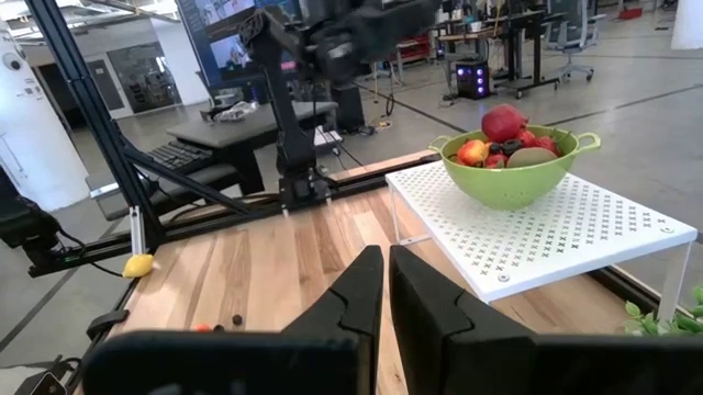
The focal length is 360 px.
0.07 metres: is the fruit at column 503, row 122 wider than that? Yes or no? -> No
How far does the camera sit from the fruit at column 503, row 122? No need to be exact. -> 0.44 metres
The white perforated stand at column 584, row 229 is how far from the camera? No need to be exact. -> 0.37 metres
Determine the distance from the green bowl at column 506, row 188 to the white perforated stand at column 584, row 229. No need to be exact. -> 0.09 metres
Tell me the distance between the camera and the green bowl at column 506, row 188. No need to be exact. -> 0.38 metres
